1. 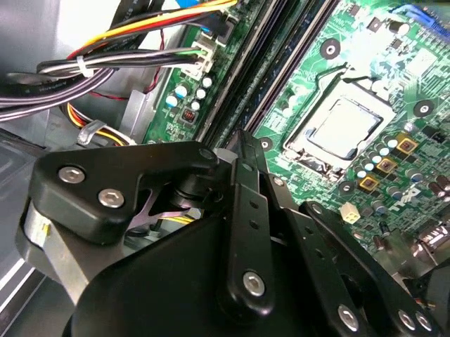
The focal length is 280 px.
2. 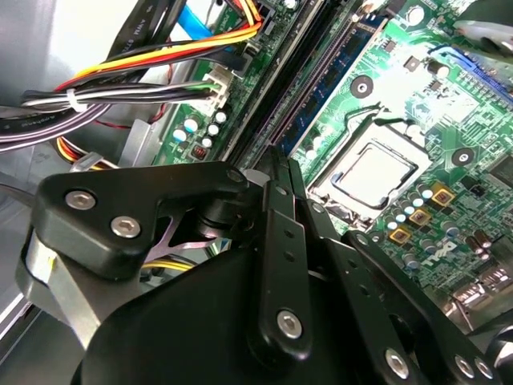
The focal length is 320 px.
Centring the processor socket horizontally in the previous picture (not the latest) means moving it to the left.
